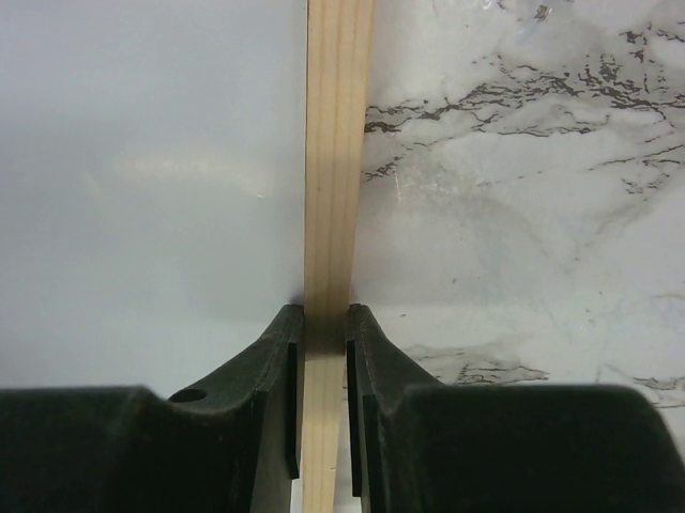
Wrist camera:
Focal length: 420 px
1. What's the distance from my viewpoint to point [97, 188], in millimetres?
133 millimetres.
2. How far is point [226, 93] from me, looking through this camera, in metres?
0.12 metres.
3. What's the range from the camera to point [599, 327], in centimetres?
17 centimetres.
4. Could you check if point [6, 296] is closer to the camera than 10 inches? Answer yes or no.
Yes.
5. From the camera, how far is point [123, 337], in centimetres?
16 centimetres.
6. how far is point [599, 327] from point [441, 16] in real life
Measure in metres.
0.13 metres.
